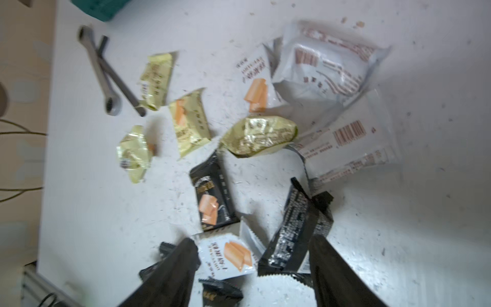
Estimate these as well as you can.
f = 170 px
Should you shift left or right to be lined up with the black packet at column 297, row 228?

Right!

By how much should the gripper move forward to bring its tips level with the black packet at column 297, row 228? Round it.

3 centimetres or so.

